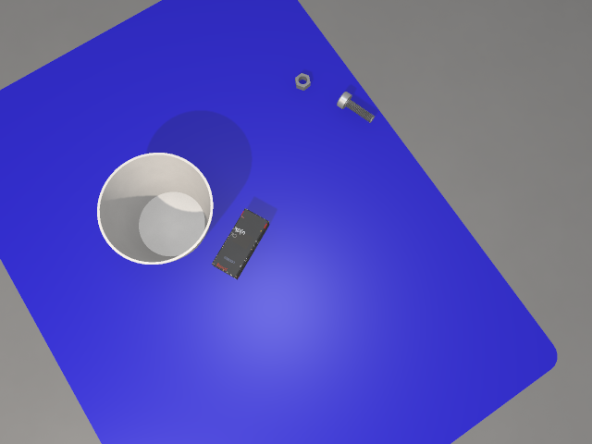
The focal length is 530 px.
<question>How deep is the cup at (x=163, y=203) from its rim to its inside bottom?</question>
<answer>5.9 centimeters.</answer>
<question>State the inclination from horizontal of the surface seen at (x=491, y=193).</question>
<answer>0°.</answer>
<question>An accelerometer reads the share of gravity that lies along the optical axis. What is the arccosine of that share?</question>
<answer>13°.</answer>
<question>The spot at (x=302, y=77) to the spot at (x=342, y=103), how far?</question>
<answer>4.8 centimeters.</answer>
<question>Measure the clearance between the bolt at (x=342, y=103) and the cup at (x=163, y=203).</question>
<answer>14.6 centimeters.</answer>
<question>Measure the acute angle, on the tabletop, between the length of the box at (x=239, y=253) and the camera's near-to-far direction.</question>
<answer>26°.</answer>
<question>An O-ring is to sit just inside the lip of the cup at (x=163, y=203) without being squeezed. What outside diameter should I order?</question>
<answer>8.4 centimeters.</answer>
